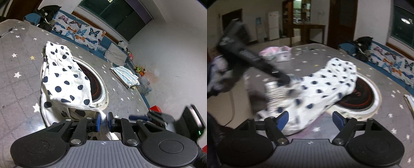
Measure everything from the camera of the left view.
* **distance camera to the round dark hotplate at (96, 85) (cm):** 46
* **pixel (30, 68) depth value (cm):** 24
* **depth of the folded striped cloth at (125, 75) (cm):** 74
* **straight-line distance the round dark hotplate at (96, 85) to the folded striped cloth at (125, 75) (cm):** 36
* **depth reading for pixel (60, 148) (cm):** 5
